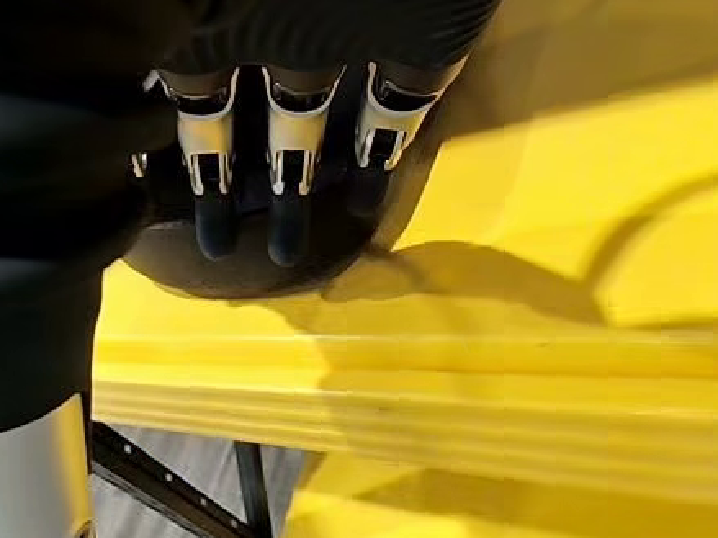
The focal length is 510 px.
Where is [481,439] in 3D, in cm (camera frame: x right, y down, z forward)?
(3.8, 5.5, 17.1)

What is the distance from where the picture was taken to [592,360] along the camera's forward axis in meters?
0.165

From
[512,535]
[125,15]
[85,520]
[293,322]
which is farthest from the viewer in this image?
[512,535]

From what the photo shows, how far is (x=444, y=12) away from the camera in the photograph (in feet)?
0.290

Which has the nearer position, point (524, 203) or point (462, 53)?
point (462, 53)

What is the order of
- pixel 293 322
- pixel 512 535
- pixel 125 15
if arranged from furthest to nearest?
1. pixel 512 535
2. pixel 293 322
3. pixel 125 15

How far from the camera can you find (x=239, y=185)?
0.601ft

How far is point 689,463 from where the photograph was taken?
0.154 metres

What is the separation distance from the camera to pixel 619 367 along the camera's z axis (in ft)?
0.534

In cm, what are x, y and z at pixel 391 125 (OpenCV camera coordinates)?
(0.8, -3.9, 14.8)

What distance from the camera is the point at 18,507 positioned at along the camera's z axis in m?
0.067

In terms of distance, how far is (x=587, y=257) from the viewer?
0.191 meters

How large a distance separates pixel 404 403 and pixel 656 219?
104mm

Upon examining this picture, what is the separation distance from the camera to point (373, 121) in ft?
0.487

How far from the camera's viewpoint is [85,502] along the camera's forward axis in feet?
0.257

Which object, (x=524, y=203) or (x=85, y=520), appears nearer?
(x=85, y=520)

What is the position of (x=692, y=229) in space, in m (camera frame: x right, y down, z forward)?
(0.104, -0.012, 0.186)

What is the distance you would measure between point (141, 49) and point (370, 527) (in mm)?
549

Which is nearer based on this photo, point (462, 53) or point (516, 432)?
point (462, 53)

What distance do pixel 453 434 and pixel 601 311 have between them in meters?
0.059

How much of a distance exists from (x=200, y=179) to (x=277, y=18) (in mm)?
89

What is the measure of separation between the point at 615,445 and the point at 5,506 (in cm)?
15.4

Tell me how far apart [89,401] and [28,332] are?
0.021 metres
